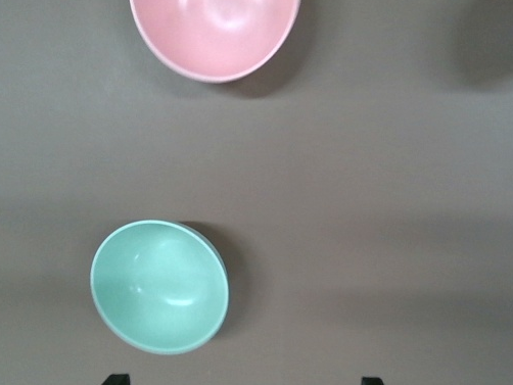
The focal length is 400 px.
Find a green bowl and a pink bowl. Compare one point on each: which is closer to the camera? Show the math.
Green bowl: at (158, 287), depth ~ 42.5 cm
Pink bowl: at (215, 31), depth ~ 35.1 cm
Depths: 35.1 < 42.5
Closer: pink bowl
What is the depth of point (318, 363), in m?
0.441
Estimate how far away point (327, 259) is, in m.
0.409
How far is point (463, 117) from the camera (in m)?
0.361
